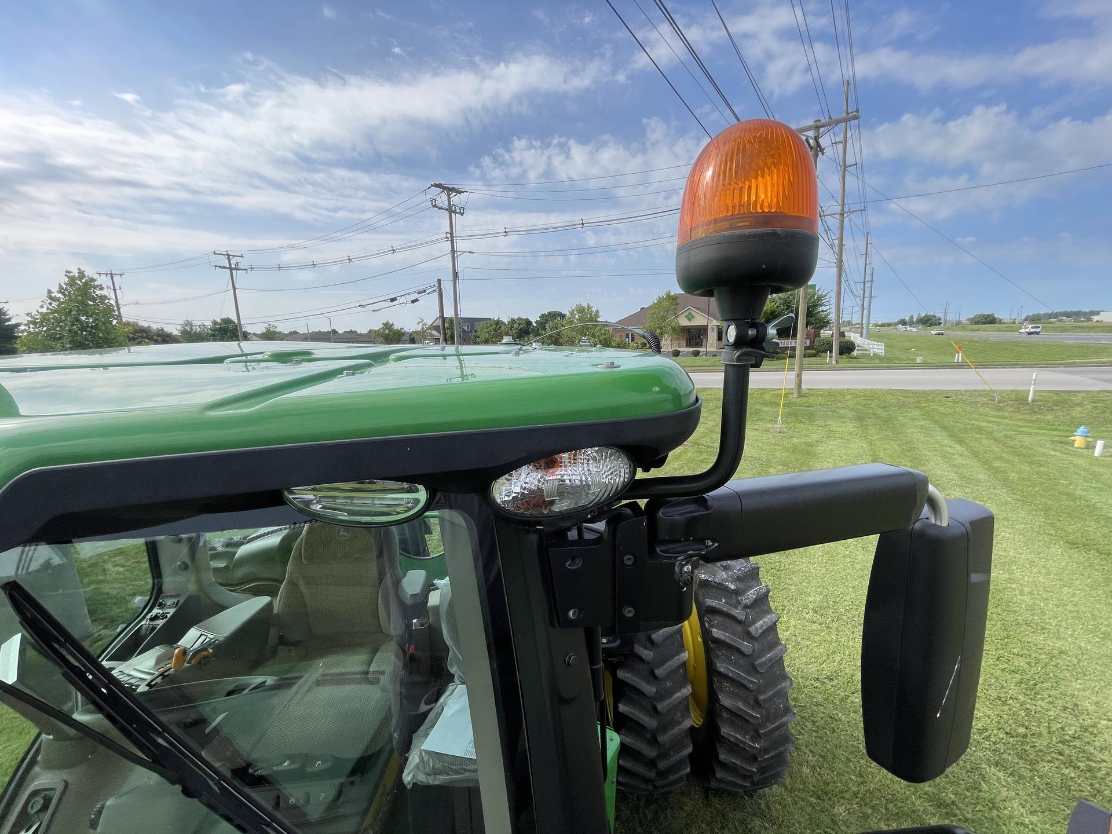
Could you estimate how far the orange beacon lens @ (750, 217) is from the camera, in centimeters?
approx. 66.8 cm
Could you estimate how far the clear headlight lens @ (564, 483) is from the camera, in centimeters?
approx. 67.0 cm
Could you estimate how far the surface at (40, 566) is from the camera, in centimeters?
approx. 63.7 cm
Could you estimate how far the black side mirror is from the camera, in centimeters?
approx. 93.4 cm
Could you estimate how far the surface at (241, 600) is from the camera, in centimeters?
approx. 81.2 cm
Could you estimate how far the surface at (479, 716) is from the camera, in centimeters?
approx. 81.7 cm
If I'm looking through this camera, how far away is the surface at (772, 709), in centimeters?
approx. 139.4 cm
